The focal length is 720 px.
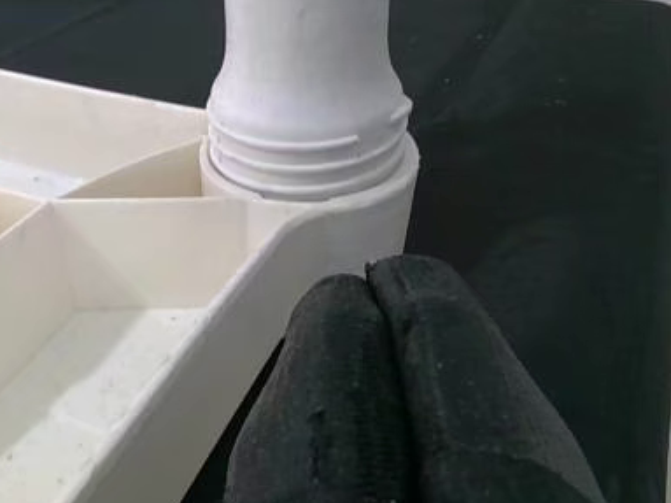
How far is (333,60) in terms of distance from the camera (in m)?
0.19

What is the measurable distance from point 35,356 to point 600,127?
25.1 cm

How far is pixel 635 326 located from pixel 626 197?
74 mm

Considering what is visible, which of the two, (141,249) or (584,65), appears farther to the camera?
(584,65)

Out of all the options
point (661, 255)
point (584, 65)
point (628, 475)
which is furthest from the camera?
point (584, 65)

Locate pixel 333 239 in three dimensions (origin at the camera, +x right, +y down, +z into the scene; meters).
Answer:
(-0.001, -0.004, 0.205)

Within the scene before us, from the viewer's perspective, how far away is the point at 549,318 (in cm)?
22.2

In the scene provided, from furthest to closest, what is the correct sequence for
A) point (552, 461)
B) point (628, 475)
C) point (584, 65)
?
1. point (584, 65)
2. point (628, 475)
3. point (552, 461)

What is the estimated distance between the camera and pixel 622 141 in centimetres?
31.0

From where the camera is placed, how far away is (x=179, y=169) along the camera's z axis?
0.22 metres

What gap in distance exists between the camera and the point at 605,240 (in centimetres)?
25.3

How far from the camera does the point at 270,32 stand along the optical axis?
18.6 cm

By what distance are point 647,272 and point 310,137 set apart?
12.5 cm

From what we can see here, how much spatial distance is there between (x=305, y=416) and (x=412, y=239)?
19.2cm

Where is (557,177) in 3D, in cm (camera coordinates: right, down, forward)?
(8.9, -3.0, 28.6)

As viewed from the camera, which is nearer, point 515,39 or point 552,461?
point 552,461

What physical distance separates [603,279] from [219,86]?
0.14 m

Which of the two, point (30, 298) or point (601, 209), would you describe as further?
point (601, 209)

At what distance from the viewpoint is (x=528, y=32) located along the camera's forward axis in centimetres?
40.5

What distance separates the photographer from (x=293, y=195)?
7.86 inches

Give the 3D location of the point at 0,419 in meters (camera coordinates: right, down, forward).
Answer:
(-0.083, 0.042, 0.178)

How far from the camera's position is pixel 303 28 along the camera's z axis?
184 mm

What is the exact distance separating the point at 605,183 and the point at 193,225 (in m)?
0.17
